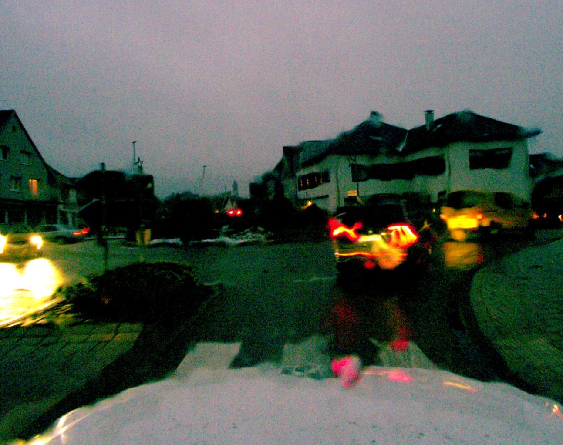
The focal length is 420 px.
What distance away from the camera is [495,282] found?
709cm

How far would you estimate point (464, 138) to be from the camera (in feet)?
115

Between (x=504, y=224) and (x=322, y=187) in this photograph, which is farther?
(x=322, y=187)

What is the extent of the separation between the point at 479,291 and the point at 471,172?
32.2 metres

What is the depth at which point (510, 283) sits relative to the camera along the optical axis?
6882mm

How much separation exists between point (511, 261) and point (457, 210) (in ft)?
25.2

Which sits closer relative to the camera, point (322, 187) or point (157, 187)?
point (157, 187)

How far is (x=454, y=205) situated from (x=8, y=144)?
41901mm

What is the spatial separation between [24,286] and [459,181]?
3362cm

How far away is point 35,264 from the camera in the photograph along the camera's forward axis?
14.2 metres

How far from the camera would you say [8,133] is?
41867mm

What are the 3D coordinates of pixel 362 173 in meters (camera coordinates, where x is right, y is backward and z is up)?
(8.56, -42.58, 4.96)

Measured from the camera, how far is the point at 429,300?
6824mm

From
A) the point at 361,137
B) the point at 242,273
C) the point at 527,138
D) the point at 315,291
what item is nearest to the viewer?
the point at 315,291

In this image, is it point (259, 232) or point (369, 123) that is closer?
point (259, 232)

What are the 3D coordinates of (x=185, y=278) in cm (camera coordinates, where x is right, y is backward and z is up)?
(-161, -748, -93)

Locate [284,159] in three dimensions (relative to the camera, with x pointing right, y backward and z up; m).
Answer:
(0.84, -66.35, 9.89)

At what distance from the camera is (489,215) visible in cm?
1617

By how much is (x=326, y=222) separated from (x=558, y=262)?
14.2 meters

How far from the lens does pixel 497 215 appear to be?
54.1ft

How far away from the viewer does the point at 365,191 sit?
139 ft

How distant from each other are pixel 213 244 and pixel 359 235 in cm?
970

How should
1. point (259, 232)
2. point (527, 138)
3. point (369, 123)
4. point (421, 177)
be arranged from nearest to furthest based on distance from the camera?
point (259, 232) < point (527, 138) < point (421, 177) < point (369, 123)
